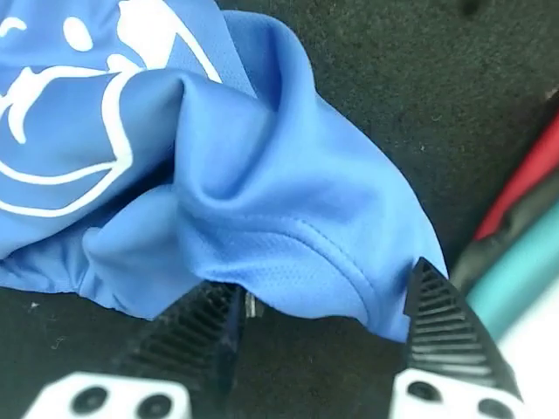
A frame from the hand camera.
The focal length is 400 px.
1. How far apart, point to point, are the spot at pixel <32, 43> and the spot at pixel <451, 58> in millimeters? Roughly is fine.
~183 millimetres
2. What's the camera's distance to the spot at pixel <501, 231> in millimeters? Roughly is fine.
~189 millimetres
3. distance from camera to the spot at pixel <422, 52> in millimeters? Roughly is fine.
~180 millimetres
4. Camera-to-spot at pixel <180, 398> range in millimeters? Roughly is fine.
~74 millimetres
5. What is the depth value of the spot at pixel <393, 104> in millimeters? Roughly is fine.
~188 millimetres
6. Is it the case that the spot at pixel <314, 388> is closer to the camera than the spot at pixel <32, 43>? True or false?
false
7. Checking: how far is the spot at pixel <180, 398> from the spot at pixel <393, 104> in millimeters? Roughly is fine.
~159 millimetres
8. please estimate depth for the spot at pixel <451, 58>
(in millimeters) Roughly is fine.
~181 millimetres
